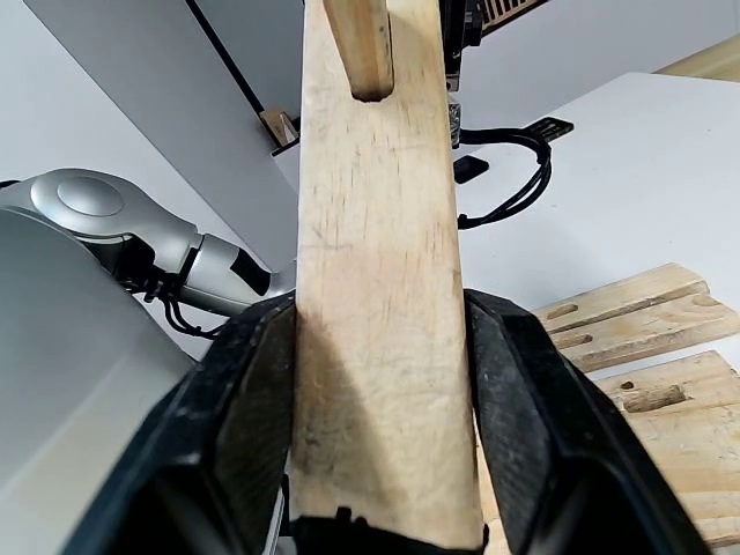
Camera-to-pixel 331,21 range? 7.9 centimeters.
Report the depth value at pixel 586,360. Pixel 586,360 sits about 29.3 centimeters away.
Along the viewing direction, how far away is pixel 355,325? Estimated at 8.4 centimeters.
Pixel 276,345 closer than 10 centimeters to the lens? yes
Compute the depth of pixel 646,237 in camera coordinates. 39.7 centimeters, roughly.
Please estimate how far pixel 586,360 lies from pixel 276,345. Just about 29.7 centimeters.
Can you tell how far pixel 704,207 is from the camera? 38.9 centimeters, roughly.
